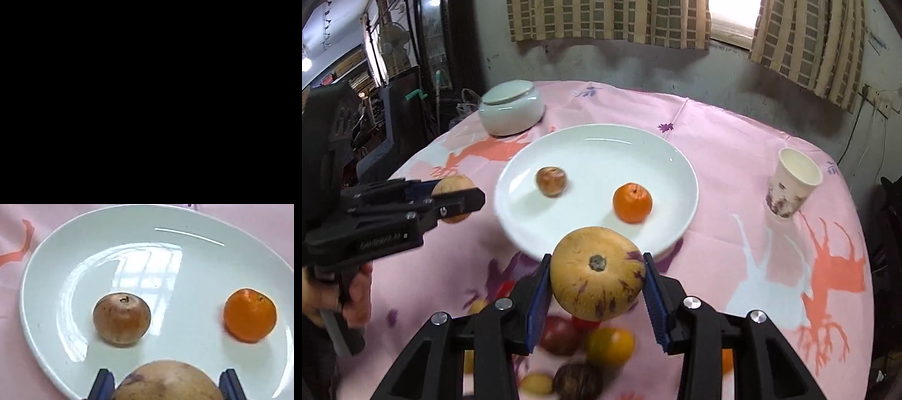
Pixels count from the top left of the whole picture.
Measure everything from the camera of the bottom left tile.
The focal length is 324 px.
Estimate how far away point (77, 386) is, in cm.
18.4
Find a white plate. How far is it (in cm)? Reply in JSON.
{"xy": [61, 255], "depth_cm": 26.9}
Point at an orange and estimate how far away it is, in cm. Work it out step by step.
Location: (250, 314)
Opposite edges: (224, 304), (273, 329)
Size in the image = √((273 - 224)² + (329 - 304)²) = 55 px
Real size ≈ 4.6 cm
Distance from the camera = focal length × real size / size in the image = 324 × 4.6 / 55 = 27.1 cm
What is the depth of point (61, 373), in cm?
18.6
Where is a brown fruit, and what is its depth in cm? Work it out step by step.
Location: (121, 318)
Opposite edges: (92, 319), (151, 319)
Size in the image = 151 - 92 = 59 px
Real size ≈ 4.2 cm
Distance from the camera = focal length × real size / size in the image = 324 × 4.2 / 59 = 23.1 cm
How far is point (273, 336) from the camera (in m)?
0.28
